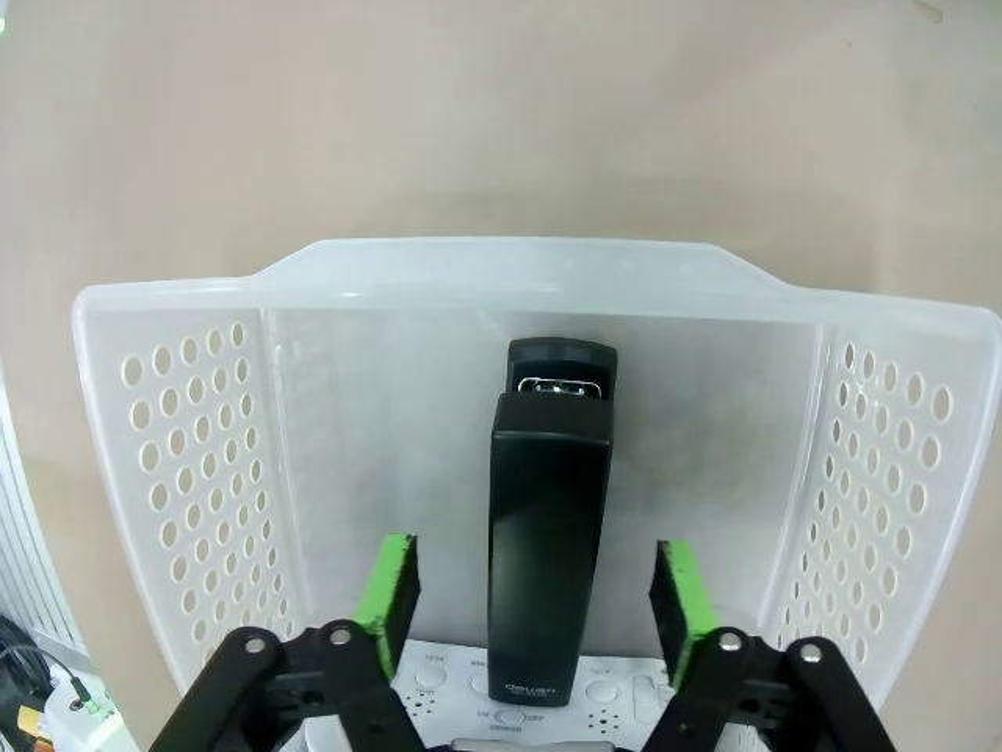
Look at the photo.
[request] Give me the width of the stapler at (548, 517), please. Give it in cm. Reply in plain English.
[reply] For the stapler at (548, 517), the width is 3.0 cm.
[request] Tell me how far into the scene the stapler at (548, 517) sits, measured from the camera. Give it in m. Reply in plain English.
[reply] The distance from the camera to the stapler at (548, 517) is 0.145 m.
